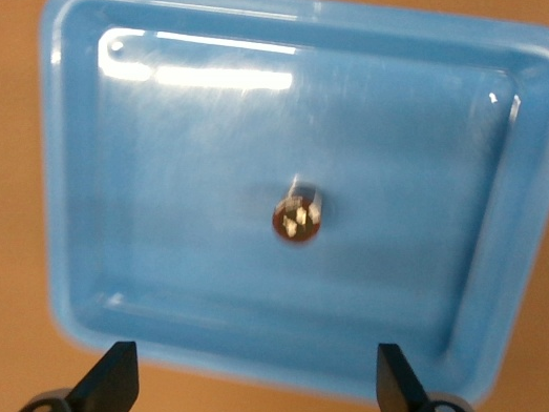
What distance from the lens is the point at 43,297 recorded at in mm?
344

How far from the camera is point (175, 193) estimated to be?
0.305m

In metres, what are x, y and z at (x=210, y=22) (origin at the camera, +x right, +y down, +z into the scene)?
(-0.041, -0.116, 0.260)

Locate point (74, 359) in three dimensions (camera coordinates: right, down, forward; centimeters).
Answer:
(-17.6, 13.5, 35.6)

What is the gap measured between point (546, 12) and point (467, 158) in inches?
3.86

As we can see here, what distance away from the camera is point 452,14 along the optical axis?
0.254 m

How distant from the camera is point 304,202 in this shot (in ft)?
0.812

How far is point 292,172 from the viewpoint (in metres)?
0.291

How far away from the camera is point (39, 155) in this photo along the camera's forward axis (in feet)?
1.021

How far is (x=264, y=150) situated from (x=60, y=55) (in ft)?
0.478

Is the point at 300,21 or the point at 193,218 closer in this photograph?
the point at 300,21

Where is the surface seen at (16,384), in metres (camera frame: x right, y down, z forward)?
(-0.236, 0.163, 0.371)

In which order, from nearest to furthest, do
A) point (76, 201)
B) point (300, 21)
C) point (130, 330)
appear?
point (300, 21) → point (76, 201) → point (130, 330)

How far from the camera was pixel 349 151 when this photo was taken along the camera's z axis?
0.282 m

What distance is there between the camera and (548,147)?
24.2cm

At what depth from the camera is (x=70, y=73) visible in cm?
27.4

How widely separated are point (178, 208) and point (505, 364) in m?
0.279

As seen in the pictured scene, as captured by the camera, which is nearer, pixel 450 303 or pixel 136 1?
pixel 136 1

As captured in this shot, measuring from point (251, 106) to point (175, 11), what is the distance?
2.94 inches

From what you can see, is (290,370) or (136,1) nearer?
(136,1)

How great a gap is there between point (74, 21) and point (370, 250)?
0.827 feet

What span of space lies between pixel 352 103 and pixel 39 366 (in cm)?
34.9

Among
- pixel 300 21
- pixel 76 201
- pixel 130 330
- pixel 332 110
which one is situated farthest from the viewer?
pixel 130 330
